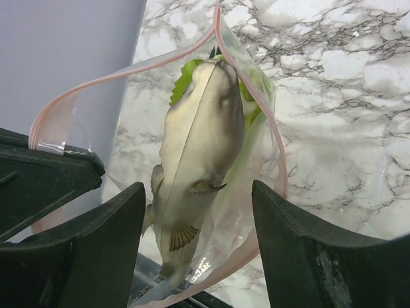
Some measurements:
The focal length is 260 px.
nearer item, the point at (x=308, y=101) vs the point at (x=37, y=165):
the point at (x=37, y=165)
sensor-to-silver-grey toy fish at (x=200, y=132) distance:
5 inches
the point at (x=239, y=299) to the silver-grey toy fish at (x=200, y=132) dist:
13 inches
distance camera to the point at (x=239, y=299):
15 inches
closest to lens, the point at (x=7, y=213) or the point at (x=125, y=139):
the point at (x=7, y=213)
